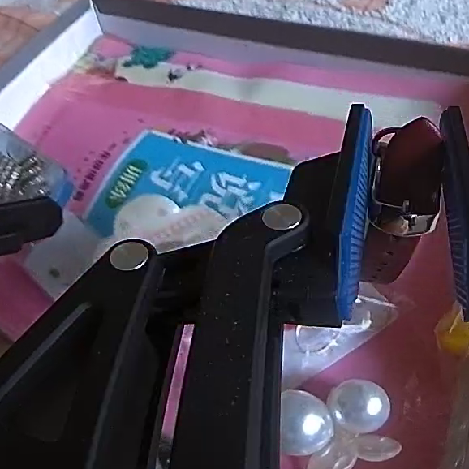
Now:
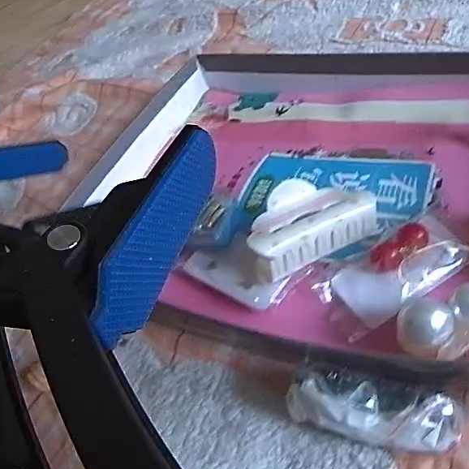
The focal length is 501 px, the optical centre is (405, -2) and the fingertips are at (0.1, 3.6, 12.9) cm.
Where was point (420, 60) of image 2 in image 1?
[348, 40]
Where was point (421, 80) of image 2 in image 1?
[346, 64]
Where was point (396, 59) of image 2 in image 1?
[319, 34]
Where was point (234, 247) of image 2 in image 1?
[84, 252]
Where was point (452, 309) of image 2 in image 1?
[332, 412]
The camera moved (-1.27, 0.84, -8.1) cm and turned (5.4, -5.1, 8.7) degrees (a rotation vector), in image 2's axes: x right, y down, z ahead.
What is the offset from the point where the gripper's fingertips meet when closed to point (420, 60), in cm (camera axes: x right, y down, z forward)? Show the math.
In image 1: (348, 40)
Lens distortion: small
Without the rotation = (348, 40) rotated by (-5.4, 5.1, -8.7) degrees = (403, 92)
Parallax in y = 92 − 60 = 32 px
Pixels from centre = 92 − (-2) = 94 px
Depth = (focal length × move down − pixels from centre × move ahead) / parallax = (501 × 0.84 − 94 × (-8.1)) / 32 = (420.84 − (-761.4)) / 32 = 1182.24 / 32 = 36.9 cm
Right of the camera = (x − centre x) × depth / focal length = (420 − 405) × 36.9 / 501 = 1.1 cm
Down from the camera = (y − centre y) × depth / focal length = (60 − (-2)) × 36.9 / 501 = 4.6 cm
From the fingertips = (right, down, depth) − fingertips = (1.1, 4.6, 36.9) − (0.1, 3.6, 12.9) = (1.0, 1.0, 24.0) cm
Between the fingers? no
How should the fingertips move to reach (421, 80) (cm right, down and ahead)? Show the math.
In image 1: (346, 64)
Lens distortion: small
Without the rotation = (346, 64) rotated by (-5.4, 5.1, -8.7) degrees = (404, 117)
Parallax in y = 117 − 80 = 37 px
Pixels from centre = 117 − (-2) = 119 px
Depth = (focal length × move down − pixels from centre × move ahead) / parallax = (501 × 0.84 − 119 × (-8.1)) / 37 = (420.84 − (-963.9)) / 37 = 1384.74 / 37 = 37.4 cm
Right of the camera = (x − centre x) × depth / focal length = (421 − 405) × 37.4 / 501 = 1.2 cm
Down from the camera = (y − centre y) × depth / focal length = (80 − (-2)) × 37.4 / 501 = 6.1 cm
From the fingertips = (right, down, depth) − fingertips = (1.2, 6.1, 37.4) − (0.1, 3.6, 12.9) = (1.1, 2.5, 24.5) cm
Between the fingers? no
